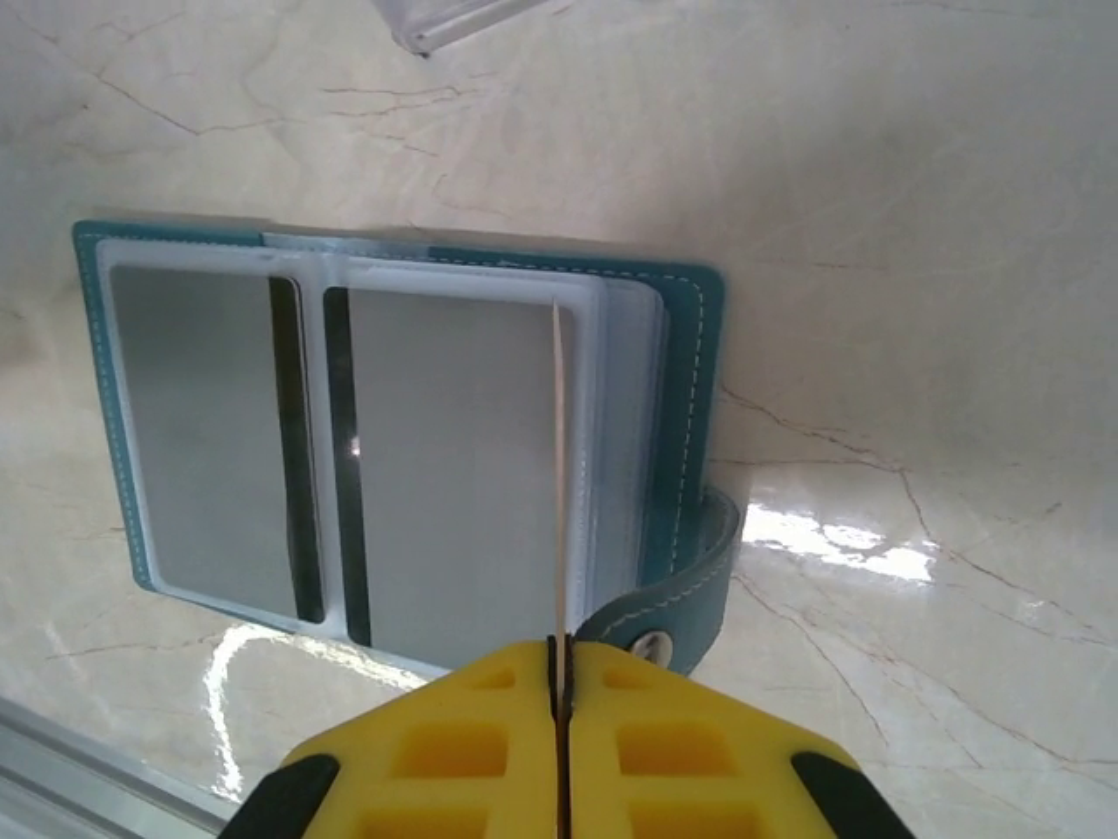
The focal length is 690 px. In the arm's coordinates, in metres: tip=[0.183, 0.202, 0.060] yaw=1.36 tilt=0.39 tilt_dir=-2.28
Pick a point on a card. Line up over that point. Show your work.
Card: at (559, 453)
Where the gripper would land: (639, 542)
Error right in the picture ≈ -0.016 m
Error up in the picture ≈ 0.017 m
Picture right, in the arm's axes = (cos(yaw), sin(yaw)) = (cos(1.36), sin(1.36)) = (0.209, 0.978)
Picture up, in the arm's axes = (-sin(yaw), cos(yaw)) = (-0.978, 0.209)
Move = error right × picture right + error up × picture up = -0.016 × (0.209, 0.978) + 0.017 × (-0.978, 0.209) = (-0.020, -0.012) m
Goal = tip + move = (0.183, 0.202) + (-0.020, -0.012) = (0.163, 0.190) m
Distance to move = √((-0.020)² + (-0.012)²) = 0.023 m
Lined up before the move (within 0.02 m)? 0.023 ≥ 0.02, so no
